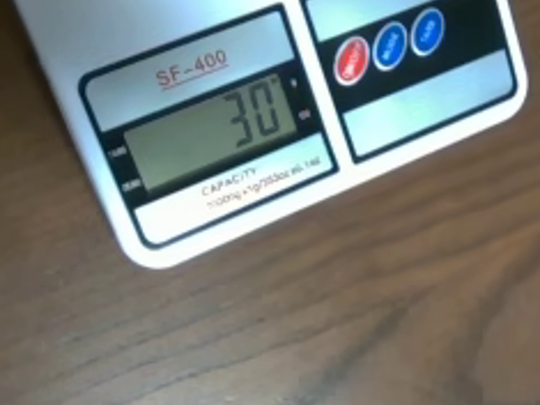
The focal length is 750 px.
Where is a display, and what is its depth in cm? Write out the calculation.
Location: (233, 123)
Endpoints: (136, 162), (288, 102)
Span in pixels = √((288 - 136)² + (162 - 102)²) = 163 px
Actual span ≈ 5.1 cm
Depth = focal length × actual span / span in pixels = 750 × 5.1 / 163 = 23.5 cm
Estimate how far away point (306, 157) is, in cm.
23.8
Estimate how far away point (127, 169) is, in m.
0.221
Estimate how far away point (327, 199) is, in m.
0.259
